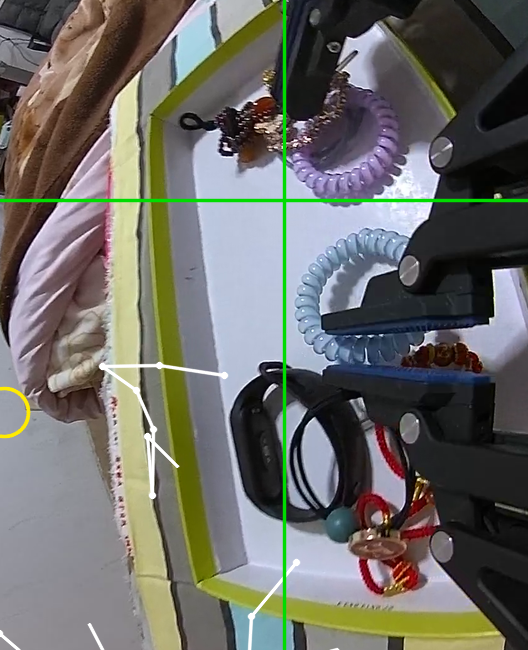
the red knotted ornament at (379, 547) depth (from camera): 4 inches
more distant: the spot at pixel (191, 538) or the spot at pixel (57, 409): The spot at pixel (57, 409)
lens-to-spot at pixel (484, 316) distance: 3 inches
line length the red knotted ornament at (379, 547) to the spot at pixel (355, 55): 9 inches
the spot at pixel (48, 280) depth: 18 inches
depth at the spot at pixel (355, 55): 6 inches
